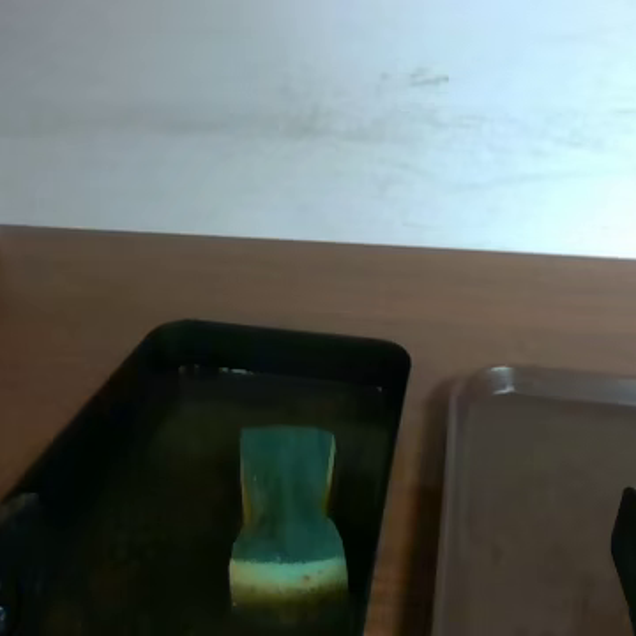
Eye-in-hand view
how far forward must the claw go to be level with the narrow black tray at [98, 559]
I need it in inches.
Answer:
5.5 inches.
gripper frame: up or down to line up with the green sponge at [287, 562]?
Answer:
Down.
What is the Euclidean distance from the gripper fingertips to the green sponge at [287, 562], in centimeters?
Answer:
18.4 centimeters.
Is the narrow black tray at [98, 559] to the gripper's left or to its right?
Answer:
Left.
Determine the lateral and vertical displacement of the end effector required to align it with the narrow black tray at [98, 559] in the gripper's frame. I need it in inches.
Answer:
Left: 4.9 inches, down: 6.7 inches.
